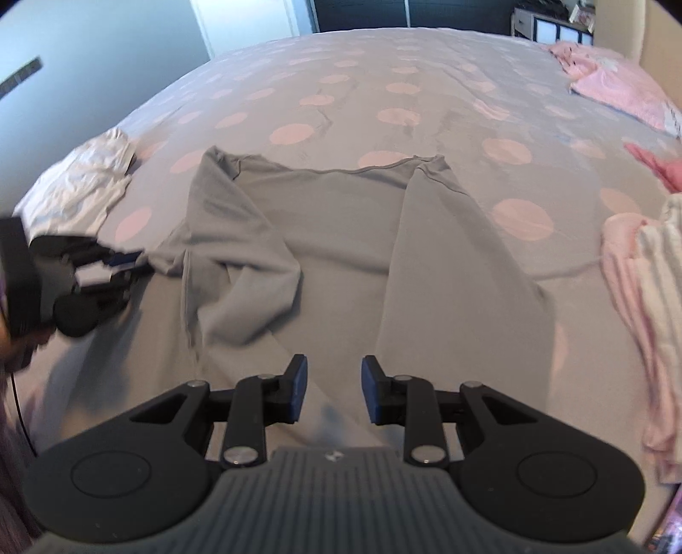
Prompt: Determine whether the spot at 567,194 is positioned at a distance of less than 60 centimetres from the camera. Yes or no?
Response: yes

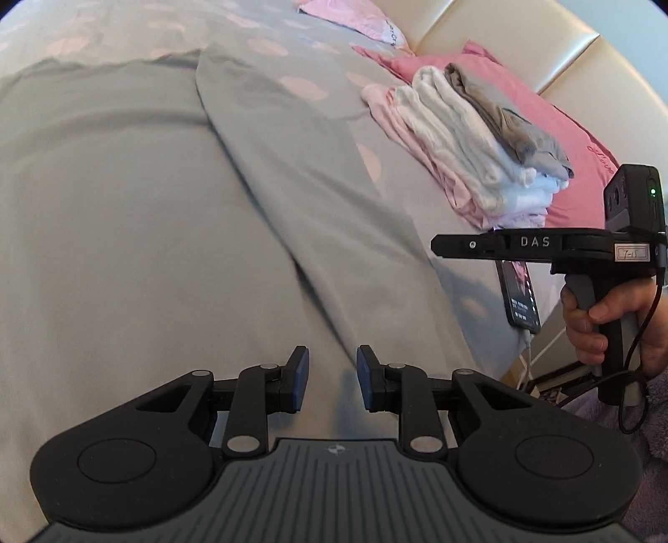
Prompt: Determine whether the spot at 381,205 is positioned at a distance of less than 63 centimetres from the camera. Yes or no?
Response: yes

